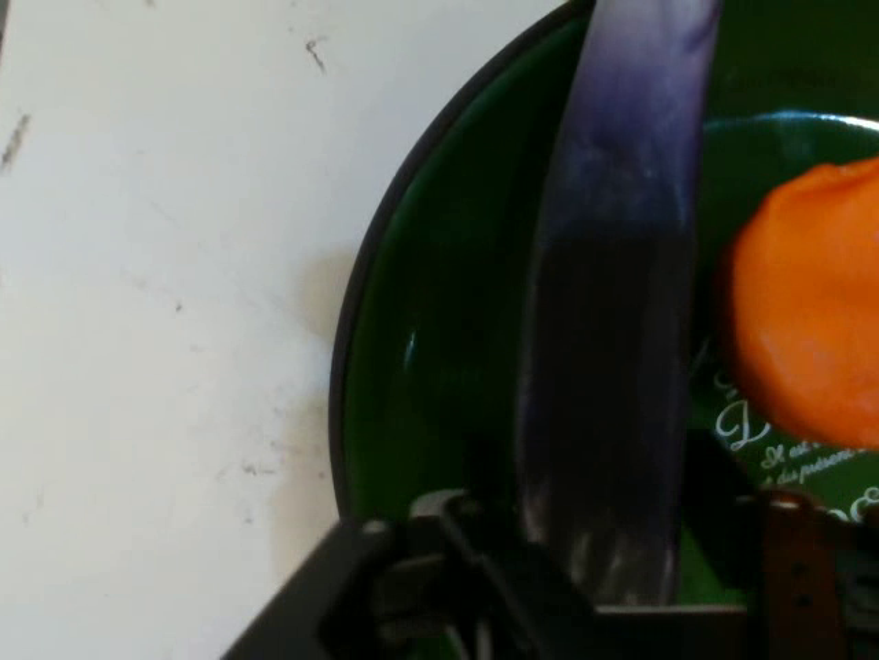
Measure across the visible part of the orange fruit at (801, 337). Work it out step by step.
Real size ≈ 5.5 cm
Opposite edges: (801, 175), (801, 437)
Size in pixels = 437 - 175 = 262 px
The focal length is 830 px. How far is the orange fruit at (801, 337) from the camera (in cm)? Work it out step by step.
Distance from the camera = focal length · real size / size in pixels = 830 · 5.5 / 262 = 17.4 cm
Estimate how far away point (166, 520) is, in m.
0.246
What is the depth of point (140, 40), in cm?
24.3
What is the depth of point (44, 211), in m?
0.250
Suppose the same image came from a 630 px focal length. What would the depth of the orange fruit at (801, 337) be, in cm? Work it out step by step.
Distance from the camera = focal length · real size / size in pixels = 630 · 5.5 / 262 = 13.2 cm
